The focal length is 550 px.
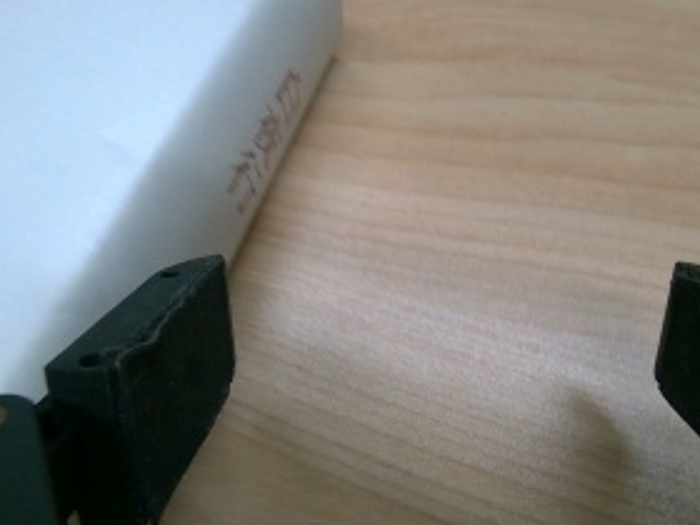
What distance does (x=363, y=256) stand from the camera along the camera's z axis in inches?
5.13

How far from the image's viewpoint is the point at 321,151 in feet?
0.49

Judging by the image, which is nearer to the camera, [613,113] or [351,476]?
[351,476]

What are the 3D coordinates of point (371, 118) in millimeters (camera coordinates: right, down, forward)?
(6, -40, 153)

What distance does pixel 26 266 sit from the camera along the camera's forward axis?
0.09m

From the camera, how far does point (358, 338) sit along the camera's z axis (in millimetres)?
120

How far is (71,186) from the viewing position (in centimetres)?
9.5

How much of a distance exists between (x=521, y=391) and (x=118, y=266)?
80mm

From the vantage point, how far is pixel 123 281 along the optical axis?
9.0 cm

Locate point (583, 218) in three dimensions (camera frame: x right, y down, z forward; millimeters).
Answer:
(59, -11, 132)

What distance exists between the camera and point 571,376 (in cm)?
11.2

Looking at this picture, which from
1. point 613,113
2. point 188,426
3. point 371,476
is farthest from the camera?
point 613,113

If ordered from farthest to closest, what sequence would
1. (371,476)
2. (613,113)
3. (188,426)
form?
(613,113) > (371,476) > (188,426)

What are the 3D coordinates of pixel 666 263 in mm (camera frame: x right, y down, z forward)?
(76, 0, 124)

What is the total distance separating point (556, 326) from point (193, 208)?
8.0 cm

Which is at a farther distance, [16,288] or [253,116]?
[253,116]

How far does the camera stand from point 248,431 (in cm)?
11.1

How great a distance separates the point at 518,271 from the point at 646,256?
0.03 m

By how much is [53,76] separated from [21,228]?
3.5 centimetres

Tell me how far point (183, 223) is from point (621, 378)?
0.309 feet

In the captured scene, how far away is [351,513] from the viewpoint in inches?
3.99

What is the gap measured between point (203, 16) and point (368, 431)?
3.63 inches
